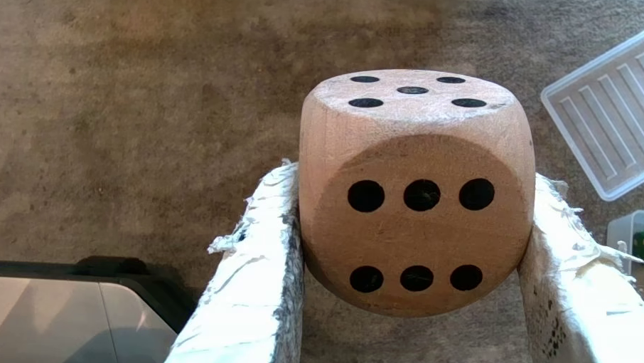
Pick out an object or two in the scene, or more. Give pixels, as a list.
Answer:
- beige wooden die (411, 126)

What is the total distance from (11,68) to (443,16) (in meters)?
0.646

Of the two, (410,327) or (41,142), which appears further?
(41,142)

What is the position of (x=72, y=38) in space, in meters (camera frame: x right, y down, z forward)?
(-0.367, -0.211, 0.736)

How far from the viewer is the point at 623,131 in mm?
622

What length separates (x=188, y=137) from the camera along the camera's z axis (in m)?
0.697

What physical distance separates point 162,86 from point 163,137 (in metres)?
0.077

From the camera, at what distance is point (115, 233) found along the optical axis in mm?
691

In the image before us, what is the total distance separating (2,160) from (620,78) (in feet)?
2.993

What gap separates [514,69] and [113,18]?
23.62 inches

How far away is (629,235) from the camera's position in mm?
547

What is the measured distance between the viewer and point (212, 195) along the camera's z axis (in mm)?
682

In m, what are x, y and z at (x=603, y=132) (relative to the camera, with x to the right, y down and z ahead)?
(0.405, -0.072, 0.625)

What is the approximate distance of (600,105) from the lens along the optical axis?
2.068ft

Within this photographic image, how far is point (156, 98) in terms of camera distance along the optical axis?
2.329ft

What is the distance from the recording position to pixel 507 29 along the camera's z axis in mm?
664

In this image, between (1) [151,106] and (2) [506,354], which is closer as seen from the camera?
(2) [506,354]

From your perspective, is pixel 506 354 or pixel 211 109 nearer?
pixel 506 354
